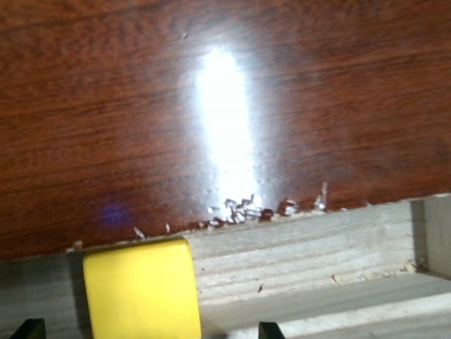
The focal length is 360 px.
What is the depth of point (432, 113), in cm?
13.5
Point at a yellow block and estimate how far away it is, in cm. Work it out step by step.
Pixel: (140, 286)
Edges: (89, 307), (195, 290)
Span in the image = √((195 - 89)² + (307 - 290)²) = 107 px
Real span ≈ 4.9 cm
Distance = focal length × real span / span in the image = 360 × 4.9 / 107 = 16.5 cm
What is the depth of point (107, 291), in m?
0.16
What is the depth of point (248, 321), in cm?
19.5
